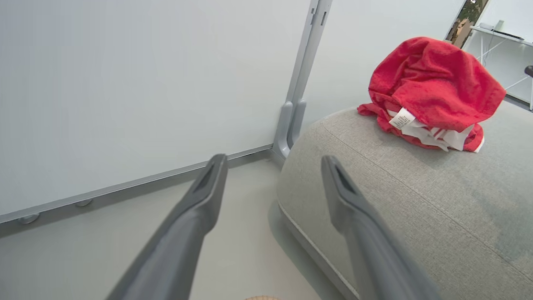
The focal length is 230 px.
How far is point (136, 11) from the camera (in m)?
0.384
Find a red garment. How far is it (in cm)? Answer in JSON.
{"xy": [432, 79], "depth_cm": 34.8}
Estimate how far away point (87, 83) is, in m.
0.397
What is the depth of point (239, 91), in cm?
60.9
